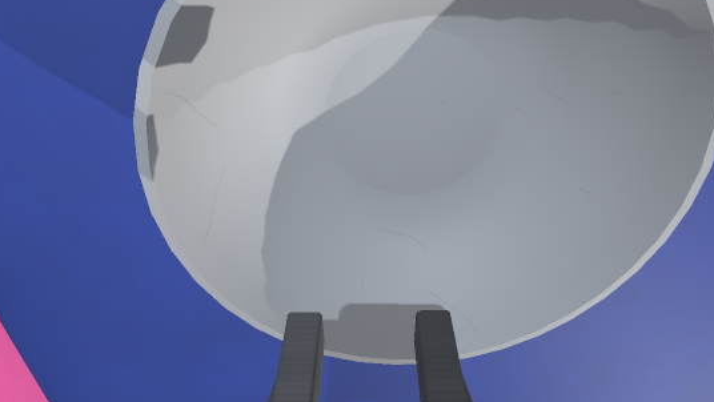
The point at (57, 121) — depth, in centimetres? A rough figure will do. Write numbers in words.
=> seventeen centimetres
The bowl seen at (428, 141) — depth, in centimetres? A rough figure will do. Write numbers in words.
=> seventeen centimetres
The point at (472, 44) — depth, in centimetres? A rough figure will do. Write numbers in words.
=> fifteen centimetres
The point at (624, 349) — depth, in centimetres? A rough figure will do. Write numbers in words.
=> twenty-six centimetres
The point at (329, 79) — depth, in centimetres? A rough figure will do. Write numbers in words.
=> sixteen centimetres
The point at (674, 294) — depth, in centimetres? A rough figure will do. Write numbers in words.
=> twenty-three centimetres
